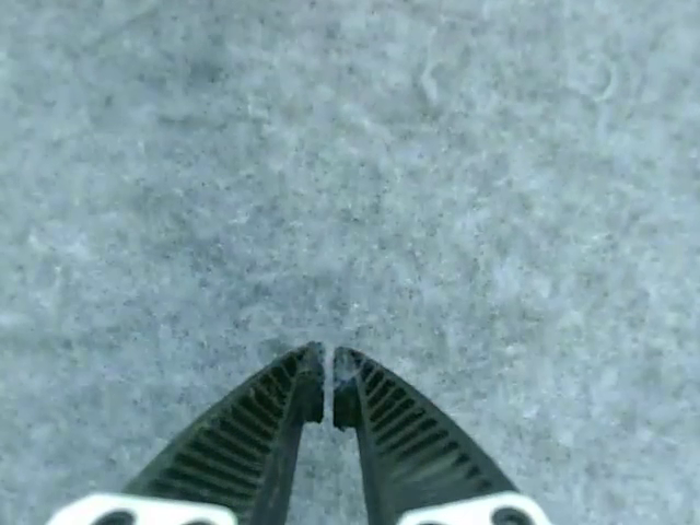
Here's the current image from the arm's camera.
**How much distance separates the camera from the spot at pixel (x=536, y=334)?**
around 0.135 m

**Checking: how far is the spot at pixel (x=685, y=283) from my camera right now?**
around 0.135 m

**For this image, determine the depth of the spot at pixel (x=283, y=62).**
around 0.153 m

